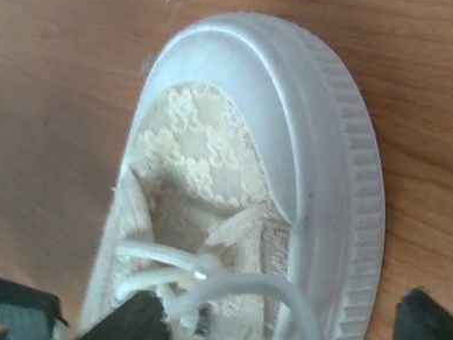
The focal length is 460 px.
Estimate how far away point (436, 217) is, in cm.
14.8
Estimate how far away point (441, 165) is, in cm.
15.0
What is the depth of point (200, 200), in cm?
16.5
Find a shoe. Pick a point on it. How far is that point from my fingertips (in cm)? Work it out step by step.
Where the fingertips would meet: at (279, 314), depth ≈ 9.5 cm
Shoe: at (235, 183), depth ≈ 15.5 cm
Ahead = object depth - fingertip depth = 15.5 - 9.5 = 6.0 cm
Right of the fingertips ≈ -1.4 cm
Down from the fingertips ≈ -2.4 cm
Straight-line distance = √(ahead² + right² + down²) = √(6.0² + (-1.4)² + (-2.4)²) = 6.6 cm
